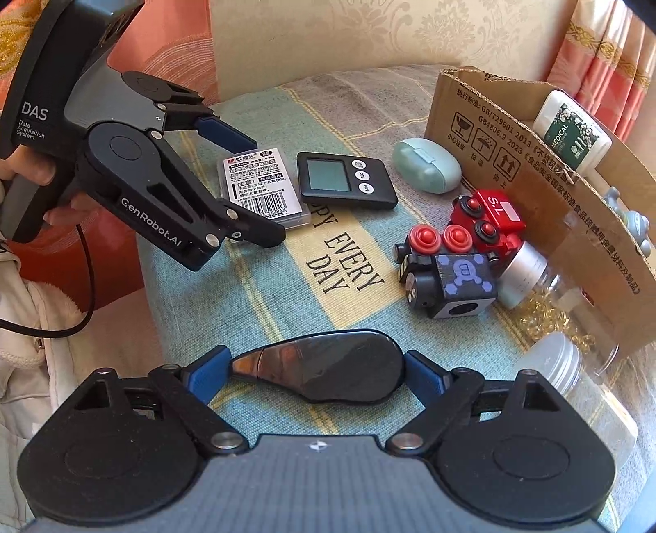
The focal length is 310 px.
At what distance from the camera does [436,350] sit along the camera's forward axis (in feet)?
0.52

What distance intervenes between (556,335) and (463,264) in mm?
66

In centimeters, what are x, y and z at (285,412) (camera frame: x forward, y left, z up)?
(14.3, 1.7, -6.6)

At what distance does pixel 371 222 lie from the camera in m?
0.20

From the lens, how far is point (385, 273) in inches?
7.21

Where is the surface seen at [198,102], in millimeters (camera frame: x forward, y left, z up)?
(197, 95, 141)

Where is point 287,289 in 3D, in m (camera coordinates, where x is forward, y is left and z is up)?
(0.177, 0.018, -0.005)

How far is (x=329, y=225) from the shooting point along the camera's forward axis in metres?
0.20

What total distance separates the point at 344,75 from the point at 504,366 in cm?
35.1

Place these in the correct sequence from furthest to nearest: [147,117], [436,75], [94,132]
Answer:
[436,75] > [147,117] > [94,132]

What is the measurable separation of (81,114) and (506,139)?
250 mm

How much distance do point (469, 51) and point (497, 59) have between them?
11.8 cm

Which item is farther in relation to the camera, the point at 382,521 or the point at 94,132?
the point at 94,132

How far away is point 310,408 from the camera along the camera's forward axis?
0.14m

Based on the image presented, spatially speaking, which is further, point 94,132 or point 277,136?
point 277,136

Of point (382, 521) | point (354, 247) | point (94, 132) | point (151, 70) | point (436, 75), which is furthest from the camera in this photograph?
point (436, 75)

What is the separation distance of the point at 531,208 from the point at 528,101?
0.20 meters

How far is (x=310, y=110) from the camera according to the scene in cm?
27.6

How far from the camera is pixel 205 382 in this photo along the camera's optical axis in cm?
10.8

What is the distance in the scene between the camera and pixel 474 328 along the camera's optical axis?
0.540ft

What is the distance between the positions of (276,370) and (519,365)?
5.31 inches

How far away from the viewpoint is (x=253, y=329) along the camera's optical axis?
0.542 ft

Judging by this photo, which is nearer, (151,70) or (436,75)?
(151,70)
